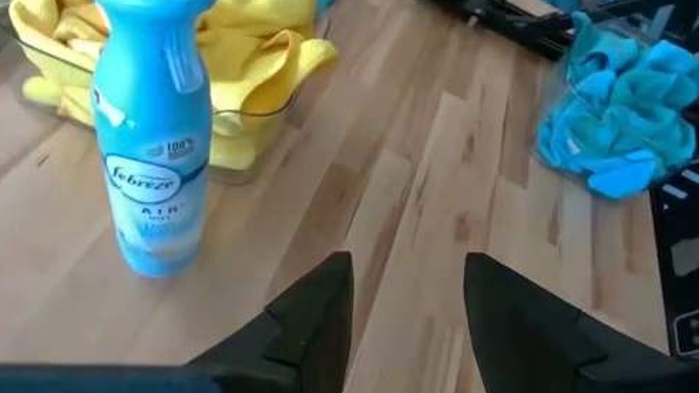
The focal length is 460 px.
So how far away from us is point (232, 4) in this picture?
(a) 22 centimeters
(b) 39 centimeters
b
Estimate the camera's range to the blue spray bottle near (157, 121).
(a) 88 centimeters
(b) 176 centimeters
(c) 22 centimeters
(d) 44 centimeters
c
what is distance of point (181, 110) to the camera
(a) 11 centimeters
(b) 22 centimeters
b
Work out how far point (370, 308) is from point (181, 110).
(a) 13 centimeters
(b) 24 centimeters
b
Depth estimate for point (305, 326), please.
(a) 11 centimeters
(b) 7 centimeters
b
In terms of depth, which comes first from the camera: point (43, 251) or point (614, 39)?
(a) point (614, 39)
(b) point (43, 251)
b
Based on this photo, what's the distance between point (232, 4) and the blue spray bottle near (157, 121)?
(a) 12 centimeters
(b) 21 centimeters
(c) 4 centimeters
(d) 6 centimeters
b
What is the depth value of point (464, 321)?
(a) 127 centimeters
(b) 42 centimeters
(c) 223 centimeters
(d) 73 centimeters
b
